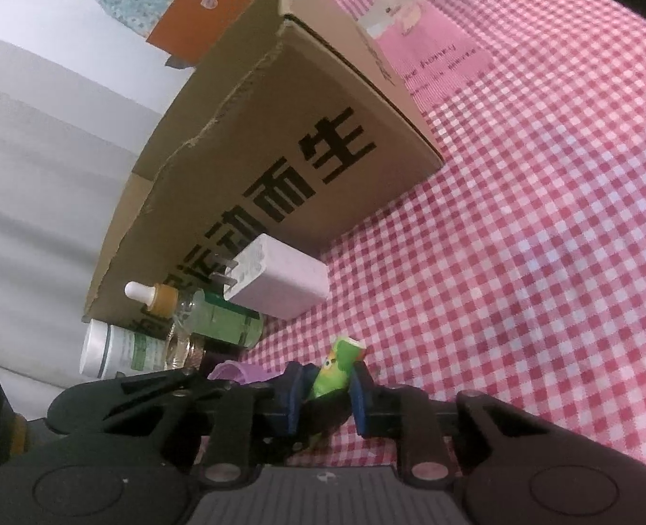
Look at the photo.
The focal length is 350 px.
**Of the white bottle at <116, 348> and the tube at <337, 372>, which sits deeper in the scene?
[A] the white bottle [B] the tube**
[A] the white bottle

**How far is the spot at pixel <443, 210> from me, looking through this camera?
[A] 21 in [B] 41 in [C] 6 in [D] 11 in**
[C] 6 in

**quick q: the spot at pixel <448, 306> farther from cam than the spot at pixel <147, 79>?
[A] Yes [B] No**
[B] No

**Is the spot at pixel <49, 241> nearer to the point the photo was taken from than the spot at pixel <580, 51>?
[A] Yes [B] No**
[B] No

**Length of the straight line joining the white bottle at <116, 348> and the tube at <337, 372>?
[A] 9 in [B] 38 in [C] 18 in**
[A] 9 in

